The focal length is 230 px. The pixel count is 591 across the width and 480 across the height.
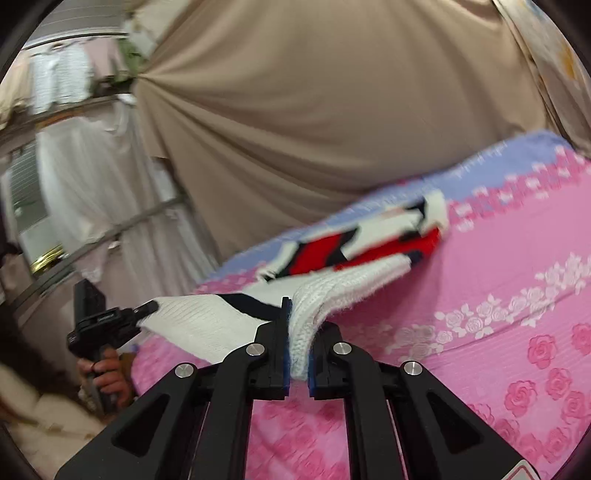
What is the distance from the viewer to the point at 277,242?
0.833 m

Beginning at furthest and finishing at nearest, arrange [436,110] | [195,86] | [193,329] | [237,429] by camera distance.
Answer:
[195,86]
[436,110]
[193,329]
[237,429]

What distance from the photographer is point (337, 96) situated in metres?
0.548

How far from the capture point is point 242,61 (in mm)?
562

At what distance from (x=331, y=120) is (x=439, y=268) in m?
0.522

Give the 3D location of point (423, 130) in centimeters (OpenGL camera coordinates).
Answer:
(36.0, 33.1, -50.6)

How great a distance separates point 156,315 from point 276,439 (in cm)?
24.5

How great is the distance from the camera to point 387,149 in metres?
0.589

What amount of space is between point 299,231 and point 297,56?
61.2cm

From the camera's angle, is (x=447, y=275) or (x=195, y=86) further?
(x=195, y=86)

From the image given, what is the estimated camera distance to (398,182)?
26.30 inches

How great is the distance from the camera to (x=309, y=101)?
1.915ft

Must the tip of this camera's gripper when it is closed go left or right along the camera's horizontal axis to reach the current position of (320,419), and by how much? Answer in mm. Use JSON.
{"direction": "right", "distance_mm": 27}

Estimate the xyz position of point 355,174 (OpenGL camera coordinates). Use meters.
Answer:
(0.192, 0.237, -0.688)

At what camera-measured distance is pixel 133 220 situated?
808 mm

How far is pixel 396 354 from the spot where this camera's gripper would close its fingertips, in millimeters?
177

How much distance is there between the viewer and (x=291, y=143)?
69.7cm

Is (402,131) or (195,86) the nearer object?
(402,131)

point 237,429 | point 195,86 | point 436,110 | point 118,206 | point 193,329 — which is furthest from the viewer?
point 118,206

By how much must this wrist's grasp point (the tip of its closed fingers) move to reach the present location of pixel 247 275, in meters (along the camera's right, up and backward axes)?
(-0.159, -0.054, -0.596)

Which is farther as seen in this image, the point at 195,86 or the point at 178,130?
the point at 178,130

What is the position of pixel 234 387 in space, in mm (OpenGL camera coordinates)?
(-20, -45, -62)

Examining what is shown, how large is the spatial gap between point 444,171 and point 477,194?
0.699 feet

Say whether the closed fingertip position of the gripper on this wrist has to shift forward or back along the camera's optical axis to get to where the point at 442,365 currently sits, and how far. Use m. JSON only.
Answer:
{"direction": "forward", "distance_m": 0.048}

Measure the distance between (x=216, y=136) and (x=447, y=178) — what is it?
82.7 centimetres

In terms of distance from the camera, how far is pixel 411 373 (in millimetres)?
65

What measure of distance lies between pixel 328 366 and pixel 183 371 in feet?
0.179
